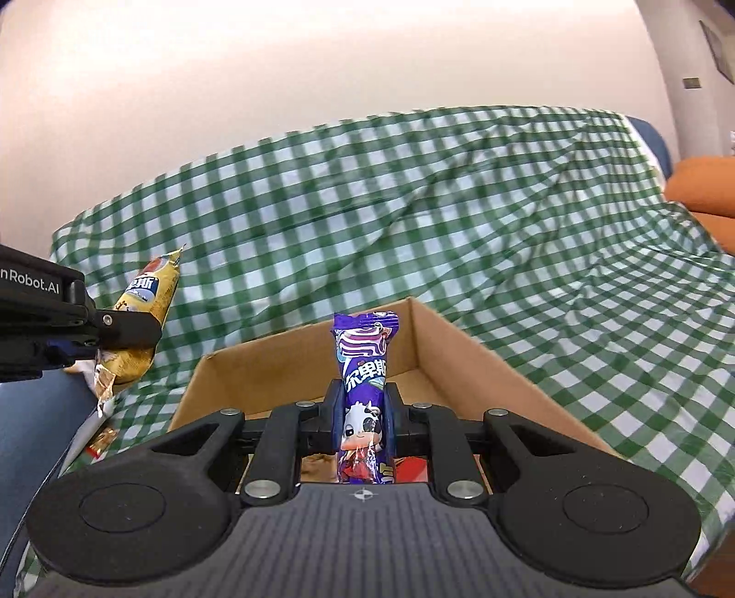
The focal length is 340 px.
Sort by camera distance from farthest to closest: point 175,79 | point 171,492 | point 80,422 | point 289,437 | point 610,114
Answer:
point 610,114 > point 175,79 > point 80,422 > point 289,437 > point 171,492

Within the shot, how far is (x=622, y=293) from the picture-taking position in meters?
0.56

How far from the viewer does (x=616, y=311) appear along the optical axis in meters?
0.51

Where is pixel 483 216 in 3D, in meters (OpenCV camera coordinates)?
(0.256, -0.197, 0.692)

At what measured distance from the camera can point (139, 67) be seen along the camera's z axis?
57.3 cm

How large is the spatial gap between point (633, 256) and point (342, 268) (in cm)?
74.0

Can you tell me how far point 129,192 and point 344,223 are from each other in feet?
1.62

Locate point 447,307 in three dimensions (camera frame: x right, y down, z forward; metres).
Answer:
(0.149, -0.002, 0.607)

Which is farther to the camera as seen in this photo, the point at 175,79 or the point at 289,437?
the point at 175,79

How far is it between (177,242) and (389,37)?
716 millimetres

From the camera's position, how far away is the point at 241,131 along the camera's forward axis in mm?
660

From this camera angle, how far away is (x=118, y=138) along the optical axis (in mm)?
606

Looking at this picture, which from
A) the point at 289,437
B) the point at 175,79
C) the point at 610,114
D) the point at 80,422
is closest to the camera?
the point at 289,437

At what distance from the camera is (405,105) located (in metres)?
0.71

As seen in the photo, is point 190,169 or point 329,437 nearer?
point 329,437

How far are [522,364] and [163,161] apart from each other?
2.713ft

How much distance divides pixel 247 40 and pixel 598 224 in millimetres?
1002

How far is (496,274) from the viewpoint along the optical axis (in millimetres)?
631

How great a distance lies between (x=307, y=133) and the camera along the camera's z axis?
2.161 feet

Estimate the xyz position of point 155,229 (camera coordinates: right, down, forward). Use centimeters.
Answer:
(-43.3, -16.2, 60.5)

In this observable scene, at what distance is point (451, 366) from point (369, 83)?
0.69m

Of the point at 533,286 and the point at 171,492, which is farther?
the point at 533,286

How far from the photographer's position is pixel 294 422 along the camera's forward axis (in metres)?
0.09
